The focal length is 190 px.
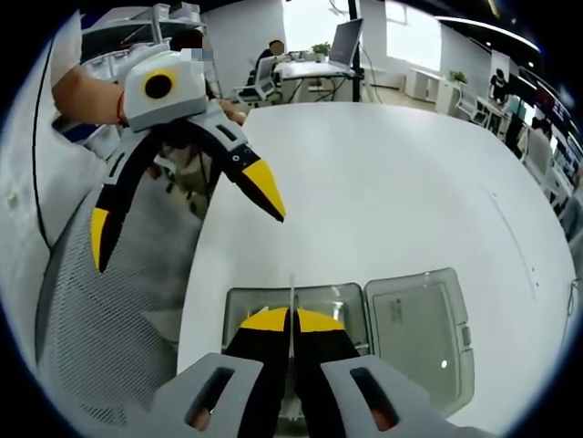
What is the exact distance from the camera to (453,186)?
272mm

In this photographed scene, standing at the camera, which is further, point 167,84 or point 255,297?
point 255,297

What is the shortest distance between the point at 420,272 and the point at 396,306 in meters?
0.074

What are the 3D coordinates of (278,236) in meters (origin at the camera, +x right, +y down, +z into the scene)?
(-0.018, 0.018, 0.246)

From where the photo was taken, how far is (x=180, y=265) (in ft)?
0.764

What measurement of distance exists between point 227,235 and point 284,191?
112mm

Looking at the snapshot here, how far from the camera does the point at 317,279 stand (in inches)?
8.05

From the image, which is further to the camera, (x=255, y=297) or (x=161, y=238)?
(x=161, y=238)

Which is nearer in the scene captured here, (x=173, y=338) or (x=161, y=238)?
(x=173, y=338)

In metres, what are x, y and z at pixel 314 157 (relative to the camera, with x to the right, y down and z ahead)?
(0.043, -0.124, 0.349)

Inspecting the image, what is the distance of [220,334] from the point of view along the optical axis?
17.3cm

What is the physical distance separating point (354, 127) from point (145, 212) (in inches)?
18.76

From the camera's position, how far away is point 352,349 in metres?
0.063

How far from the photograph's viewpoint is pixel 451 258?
7.51 inches

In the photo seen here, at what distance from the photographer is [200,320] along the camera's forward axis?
183 millimetres

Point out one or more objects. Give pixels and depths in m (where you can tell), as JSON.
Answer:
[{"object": "white table", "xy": [392, 174], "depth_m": 0.301}, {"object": "clear divider", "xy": [291, 290]}]

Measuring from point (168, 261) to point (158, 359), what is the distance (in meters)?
0.134

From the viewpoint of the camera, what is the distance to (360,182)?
29.6cm
